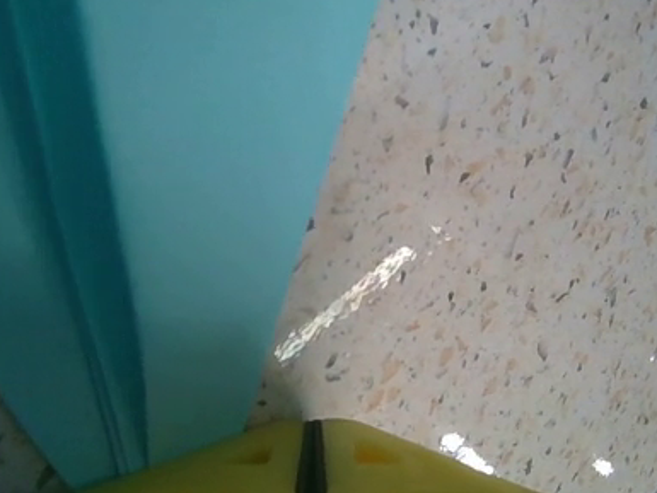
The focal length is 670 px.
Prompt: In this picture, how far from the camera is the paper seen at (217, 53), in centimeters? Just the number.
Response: 7.0

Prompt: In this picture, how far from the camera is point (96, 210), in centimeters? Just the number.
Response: 6.6

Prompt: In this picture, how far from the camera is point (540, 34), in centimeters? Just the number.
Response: 10.1

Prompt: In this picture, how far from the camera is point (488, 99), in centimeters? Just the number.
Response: 9.8

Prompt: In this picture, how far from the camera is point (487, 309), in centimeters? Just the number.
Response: 11.7

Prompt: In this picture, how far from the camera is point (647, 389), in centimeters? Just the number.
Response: 18.4

